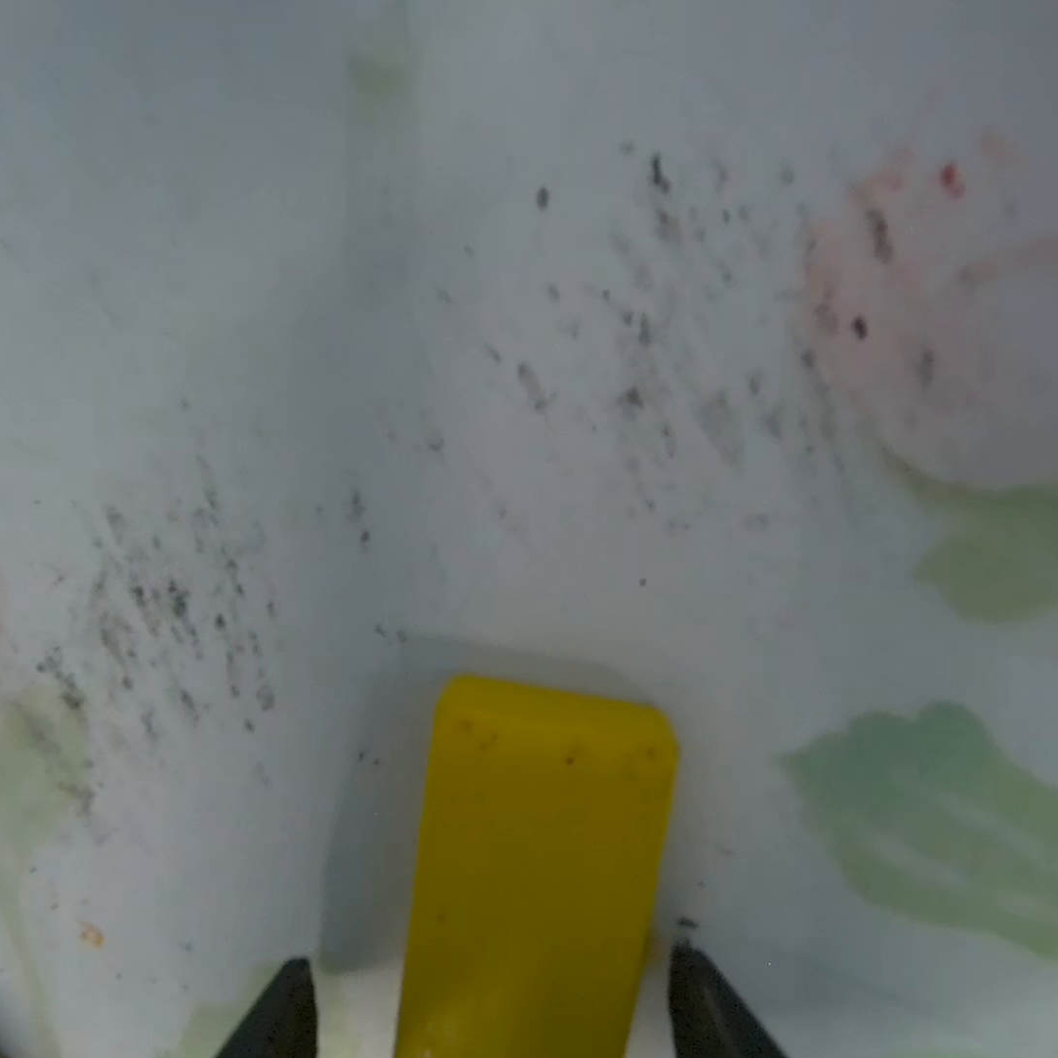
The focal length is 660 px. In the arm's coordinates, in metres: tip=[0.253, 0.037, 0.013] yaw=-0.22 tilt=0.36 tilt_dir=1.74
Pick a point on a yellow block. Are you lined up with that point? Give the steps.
Yellow block: at (544, 791)
Where the gripper would land: (500, 976)
Offset right in the picture ≈ 0.006 m
Offset up in the picture ≈ 0.031 m
Picture right, in the arm's axes = (cos(yaw), sin(yaw)) = (cos(-0.22), sin(-0.22)) = (0.976, -0.218)
Picture up, in the arm's axes = (-sin(yaw), cos(yaw)) = (0.218, 0.976)
Move = offset right × picture right + offset up × picture up = 0.006 × (0.976, -0.218) + 0.031 × (0.218, 0.976) = (0.013, 0.029) m
Goal = tip + move = (0.253, 0.037) + (0.013, 0.029) = (0.266, 0.066) m
Distance to move = √(0.013² + 0.029²) = 0.032 m
Lined up (within 0.02 m)? 0.032 ≥ 0.02, so no
